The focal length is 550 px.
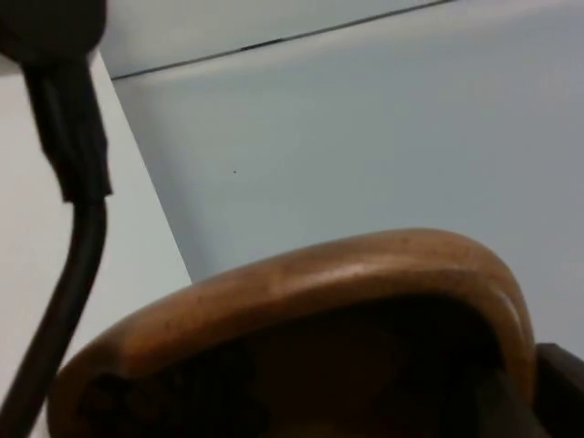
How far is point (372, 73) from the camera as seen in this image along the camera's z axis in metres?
0.450

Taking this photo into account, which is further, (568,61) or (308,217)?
(308,217)

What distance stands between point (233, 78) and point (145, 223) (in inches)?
6.47

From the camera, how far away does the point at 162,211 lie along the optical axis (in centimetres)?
57.5

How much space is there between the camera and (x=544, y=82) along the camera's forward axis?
1.354 ft

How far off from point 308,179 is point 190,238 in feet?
0.564

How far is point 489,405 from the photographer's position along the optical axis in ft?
0.298

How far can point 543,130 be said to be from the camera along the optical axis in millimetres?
430

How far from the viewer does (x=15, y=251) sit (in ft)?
1.354

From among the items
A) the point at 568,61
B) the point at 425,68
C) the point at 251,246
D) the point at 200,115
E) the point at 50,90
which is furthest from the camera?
the point at 251,246

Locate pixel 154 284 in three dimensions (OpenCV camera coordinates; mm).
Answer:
(-136, 49, 555)

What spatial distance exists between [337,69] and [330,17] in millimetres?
40

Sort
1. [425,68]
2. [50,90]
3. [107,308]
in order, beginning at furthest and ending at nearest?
[107,308] > [425,68] > [50,90]

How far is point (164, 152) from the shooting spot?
57.0 centimetres

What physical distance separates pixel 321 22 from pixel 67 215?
0.258 metres

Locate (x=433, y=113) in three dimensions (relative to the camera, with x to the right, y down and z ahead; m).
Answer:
(0.115, -0.098, 0.450)

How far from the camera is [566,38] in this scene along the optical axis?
0.395 m

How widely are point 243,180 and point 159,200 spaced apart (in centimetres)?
9.1

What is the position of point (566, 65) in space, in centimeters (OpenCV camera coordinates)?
(19.8, -12.2, 40.3)

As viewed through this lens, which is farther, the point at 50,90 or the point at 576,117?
the point at 576,117

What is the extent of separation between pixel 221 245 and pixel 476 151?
28.6 centimetres

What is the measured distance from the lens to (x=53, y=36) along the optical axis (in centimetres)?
8.1

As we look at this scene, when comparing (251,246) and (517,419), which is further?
(251,246)
